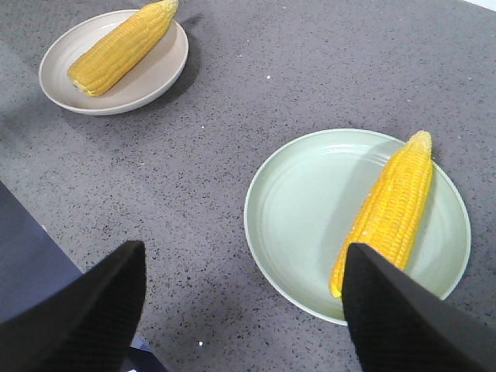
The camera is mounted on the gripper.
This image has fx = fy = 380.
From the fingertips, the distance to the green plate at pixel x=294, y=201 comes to 0.259 metres.
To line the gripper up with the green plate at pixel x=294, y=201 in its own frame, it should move 0.049 metres right and 0.089 metres down.
